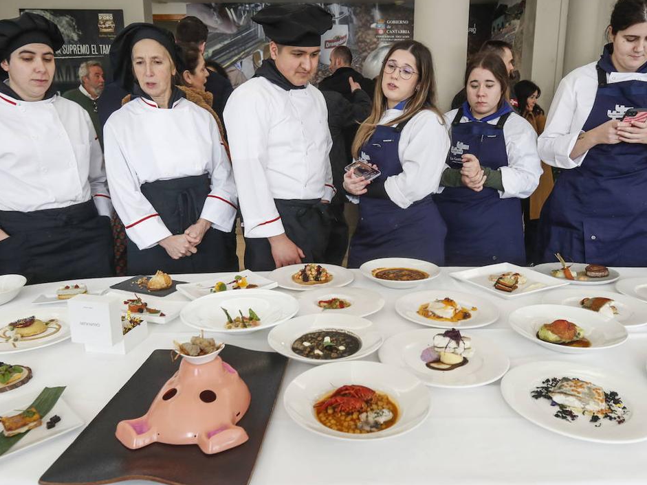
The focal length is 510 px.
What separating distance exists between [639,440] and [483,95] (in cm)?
194

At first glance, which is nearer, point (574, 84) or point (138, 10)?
point (574, 84)

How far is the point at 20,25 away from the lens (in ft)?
6.57

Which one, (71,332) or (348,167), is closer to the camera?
(71,332)

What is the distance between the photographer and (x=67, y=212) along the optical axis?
220cm

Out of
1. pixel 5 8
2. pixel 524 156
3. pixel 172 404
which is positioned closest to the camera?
pixel 172 404

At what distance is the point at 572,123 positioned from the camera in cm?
230

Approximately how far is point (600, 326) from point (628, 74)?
137cm

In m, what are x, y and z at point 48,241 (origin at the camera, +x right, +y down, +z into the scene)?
(-1.18, 0.00, 2.16)

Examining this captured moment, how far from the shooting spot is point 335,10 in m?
9.13

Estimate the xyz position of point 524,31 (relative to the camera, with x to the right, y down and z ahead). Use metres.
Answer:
(2.89, -3.05, 7.24)

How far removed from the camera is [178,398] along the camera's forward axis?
948mm

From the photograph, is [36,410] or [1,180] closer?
[36,410]

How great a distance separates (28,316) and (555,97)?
2.30 m

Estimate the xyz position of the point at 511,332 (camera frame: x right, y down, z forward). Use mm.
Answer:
(520, 250, 1404)

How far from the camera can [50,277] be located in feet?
7.24

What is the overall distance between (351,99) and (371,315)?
2.28 metres

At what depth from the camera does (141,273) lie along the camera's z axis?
230cm

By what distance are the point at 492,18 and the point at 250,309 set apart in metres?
9.58

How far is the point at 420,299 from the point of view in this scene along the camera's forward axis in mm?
1601

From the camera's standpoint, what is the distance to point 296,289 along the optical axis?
5.70 feet

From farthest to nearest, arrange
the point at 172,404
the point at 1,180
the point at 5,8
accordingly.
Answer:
the point at 5,8 > the point at 1,180 > the point at 172,404

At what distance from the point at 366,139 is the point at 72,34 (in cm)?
557
